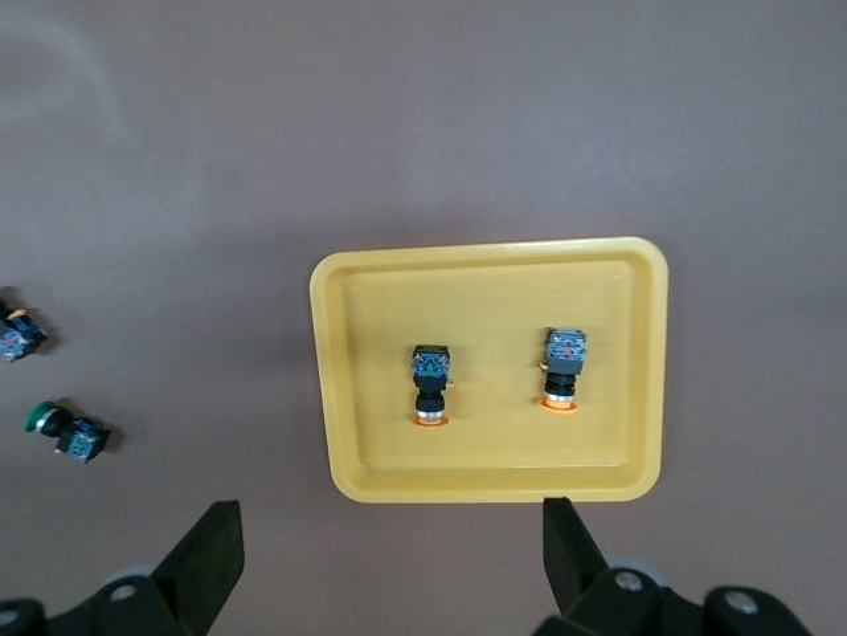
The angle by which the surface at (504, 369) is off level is 1 degree.
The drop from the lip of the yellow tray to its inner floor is 0.024 m.
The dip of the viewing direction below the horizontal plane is 76 degrees.
